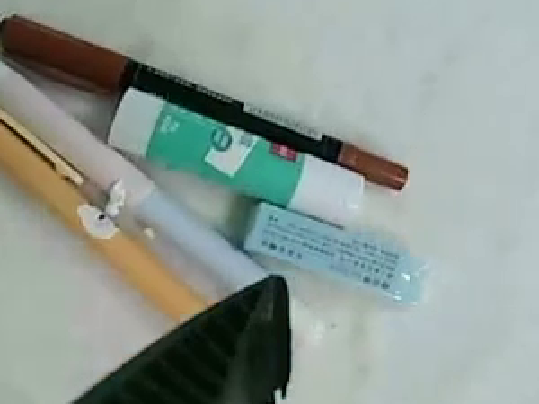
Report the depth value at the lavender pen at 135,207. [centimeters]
25.0cm
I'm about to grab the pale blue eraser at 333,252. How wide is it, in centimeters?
1.6cm
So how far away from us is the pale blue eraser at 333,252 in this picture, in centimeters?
26.4cm
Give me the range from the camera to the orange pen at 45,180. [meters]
0.245m
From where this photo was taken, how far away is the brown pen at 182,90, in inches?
10.1in
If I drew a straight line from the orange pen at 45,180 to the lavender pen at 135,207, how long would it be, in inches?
1.1in
